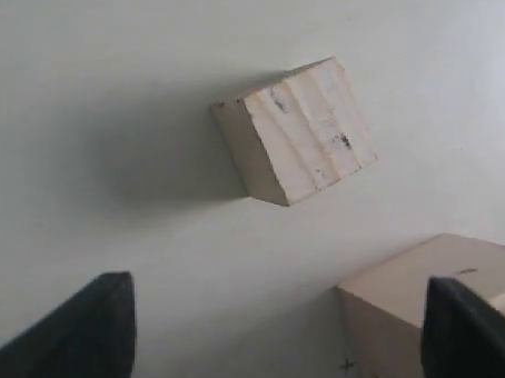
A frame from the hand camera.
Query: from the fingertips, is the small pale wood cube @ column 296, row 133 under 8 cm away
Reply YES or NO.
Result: NO.
